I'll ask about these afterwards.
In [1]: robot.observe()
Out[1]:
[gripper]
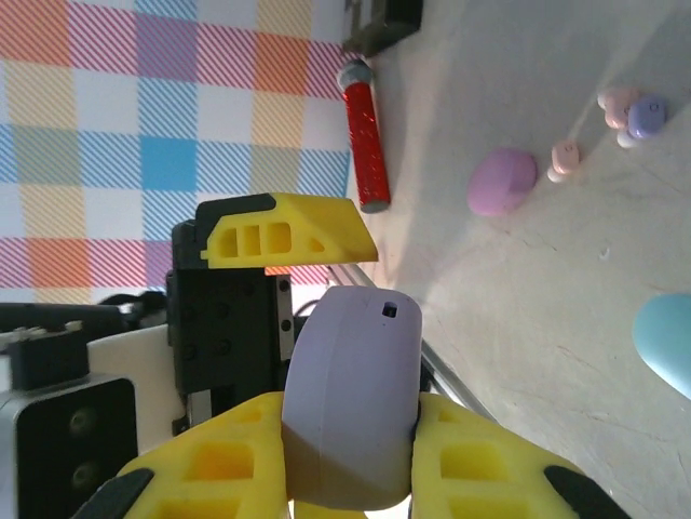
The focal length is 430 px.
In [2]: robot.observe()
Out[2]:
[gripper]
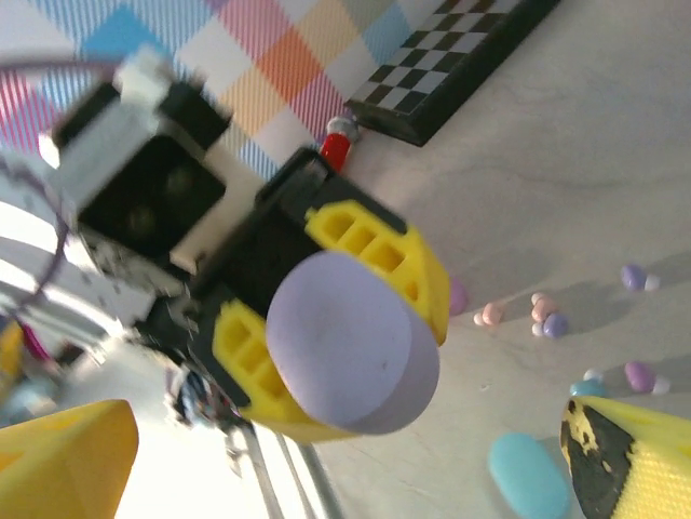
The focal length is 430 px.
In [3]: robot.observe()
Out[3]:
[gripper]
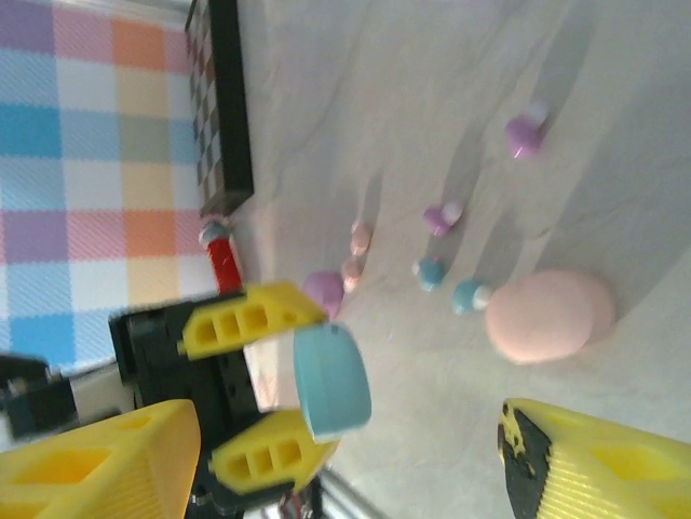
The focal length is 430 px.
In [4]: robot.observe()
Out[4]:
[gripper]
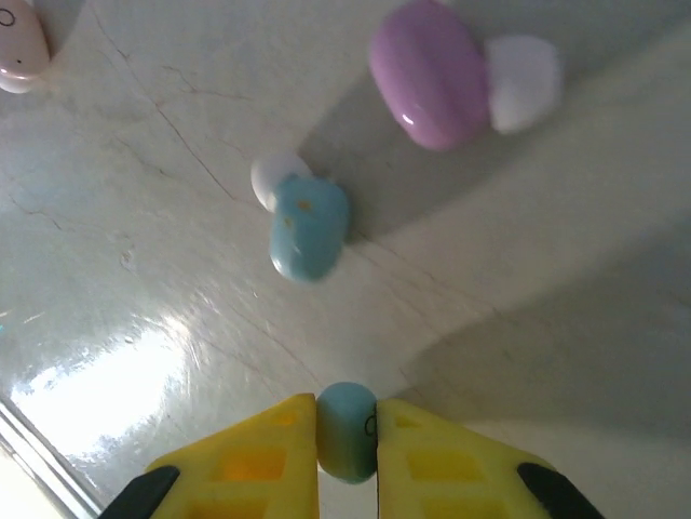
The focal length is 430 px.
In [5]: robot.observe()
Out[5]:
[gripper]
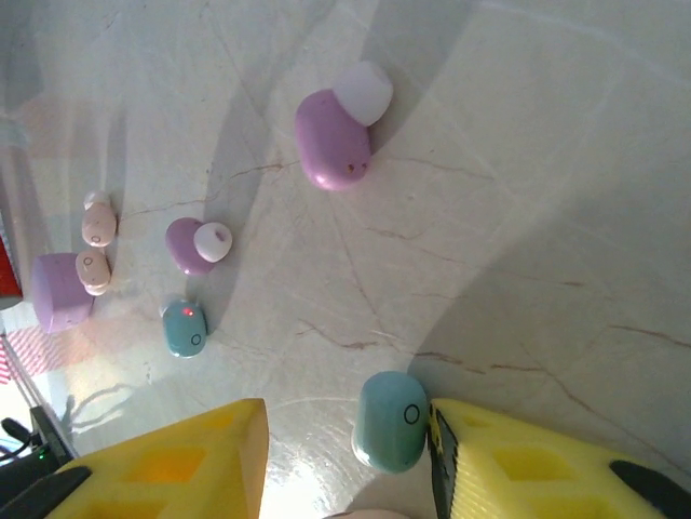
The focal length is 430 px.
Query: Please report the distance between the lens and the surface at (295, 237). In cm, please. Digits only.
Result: 12.0
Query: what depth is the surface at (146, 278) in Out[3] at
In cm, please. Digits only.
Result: 77.8
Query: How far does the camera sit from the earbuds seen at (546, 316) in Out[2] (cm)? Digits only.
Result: 35.7
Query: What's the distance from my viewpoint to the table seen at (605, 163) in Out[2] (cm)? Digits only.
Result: 41.6
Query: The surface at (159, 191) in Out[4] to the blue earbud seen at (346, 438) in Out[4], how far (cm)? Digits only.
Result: 8.2
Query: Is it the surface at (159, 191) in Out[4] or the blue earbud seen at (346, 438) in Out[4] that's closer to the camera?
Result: blue earbud seen at (346, 438) in Out[4]
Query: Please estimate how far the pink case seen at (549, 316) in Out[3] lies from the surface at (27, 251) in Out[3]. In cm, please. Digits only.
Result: 78.9
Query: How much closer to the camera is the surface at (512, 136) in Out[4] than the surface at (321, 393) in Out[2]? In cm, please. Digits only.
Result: 4.5
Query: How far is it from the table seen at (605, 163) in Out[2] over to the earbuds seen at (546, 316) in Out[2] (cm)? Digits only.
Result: 17.7
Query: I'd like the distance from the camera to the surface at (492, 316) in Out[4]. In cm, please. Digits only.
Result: 8.0
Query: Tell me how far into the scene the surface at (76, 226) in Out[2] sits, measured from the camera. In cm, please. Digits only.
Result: 12.2
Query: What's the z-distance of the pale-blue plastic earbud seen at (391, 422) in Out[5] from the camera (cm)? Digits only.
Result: 9.2
